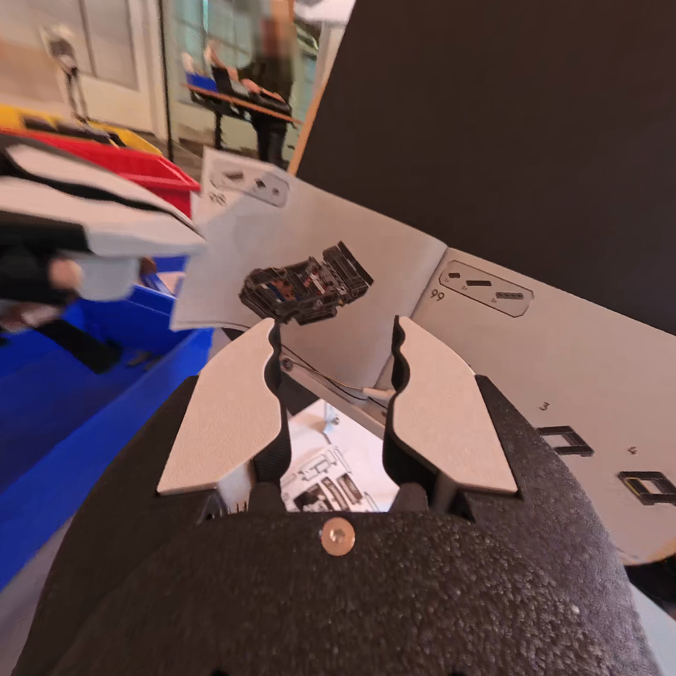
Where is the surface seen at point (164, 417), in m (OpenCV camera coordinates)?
(-0.047, 0.022, 0.077)

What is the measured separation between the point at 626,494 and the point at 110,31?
724.9cm

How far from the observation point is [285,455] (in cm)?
7.4

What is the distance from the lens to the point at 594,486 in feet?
0.55

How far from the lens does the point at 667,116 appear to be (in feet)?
0.46

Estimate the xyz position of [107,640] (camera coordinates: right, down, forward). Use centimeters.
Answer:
(-3.1, 4.1, 3.9)

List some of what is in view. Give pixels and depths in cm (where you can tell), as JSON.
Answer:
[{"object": "dark panel", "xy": [512, 128], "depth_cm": 16.5}, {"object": "printed sheet", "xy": [329, 490], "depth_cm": 30.5}, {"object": "blue bin", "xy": [91, 384], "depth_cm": 35.0}, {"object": "red bin", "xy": [146, 171]}]

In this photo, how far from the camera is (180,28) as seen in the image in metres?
4.15

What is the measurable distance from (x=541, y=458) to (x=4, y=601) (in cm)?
35.2

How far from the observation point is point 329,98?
0.21 metres

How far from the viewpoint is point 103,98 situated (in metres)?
4.46

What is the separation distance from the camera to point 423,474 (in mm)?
66

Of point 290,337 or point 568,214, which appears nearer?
point 568,214

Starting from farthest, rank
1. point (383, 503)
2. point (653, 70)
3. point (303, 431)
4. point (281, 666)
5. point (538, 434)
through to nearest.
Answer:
1. point (303, 431)
2. point (383, 503)
3. point (653, 70)
4. point (538, 434)
5. point (281, 666)

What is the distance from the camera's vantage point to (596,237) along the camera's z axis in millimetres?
154

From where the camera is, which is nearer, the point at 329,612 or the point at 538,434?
the point at 329,612

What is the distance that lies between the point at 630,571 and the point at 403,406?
1.58 m

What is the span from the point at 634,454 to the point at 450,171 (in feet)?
0.64
